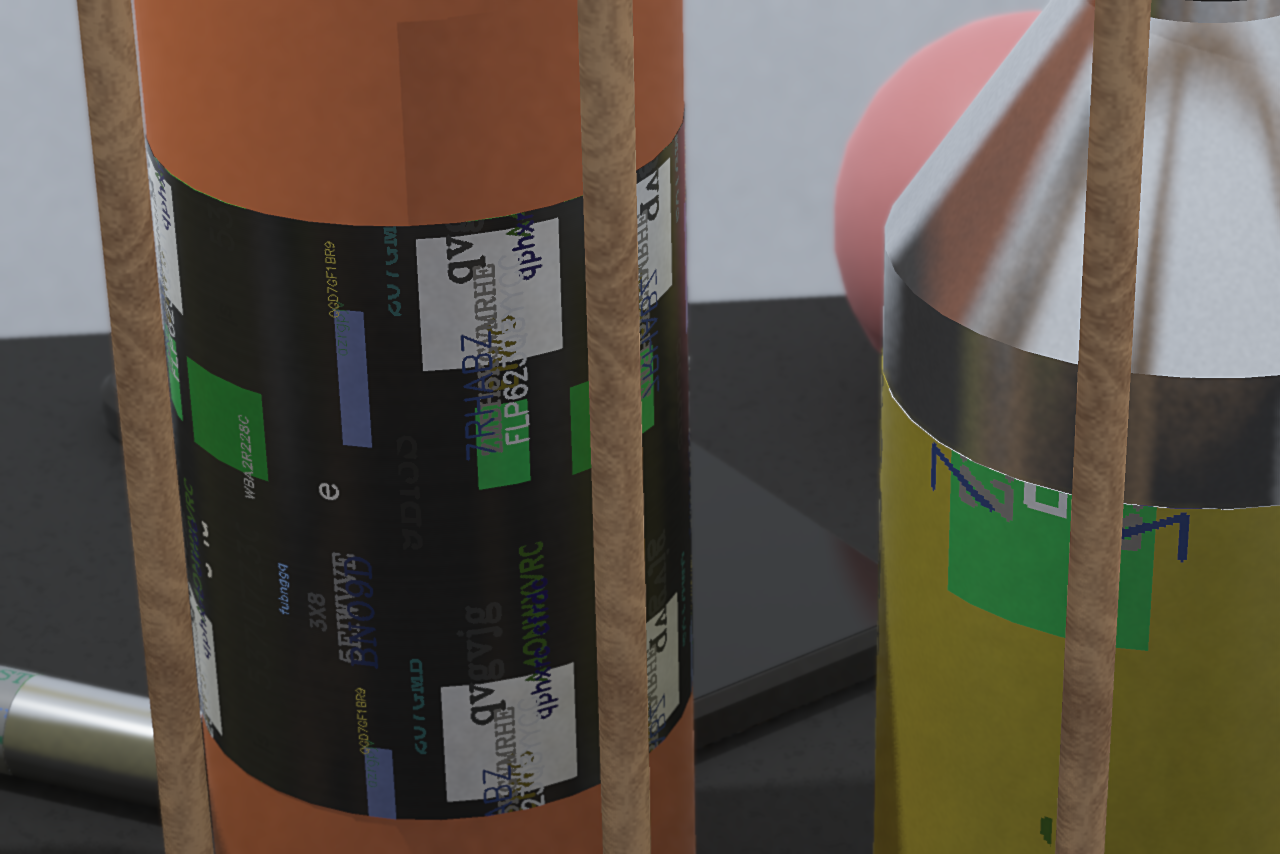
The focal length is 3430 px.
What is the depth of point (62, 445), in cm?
55.6
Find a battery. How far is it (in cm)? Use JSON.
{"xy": [78, 737], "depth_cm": 46.1}
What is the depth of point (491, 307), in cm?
36.3
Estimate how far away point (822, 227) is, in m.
0.890
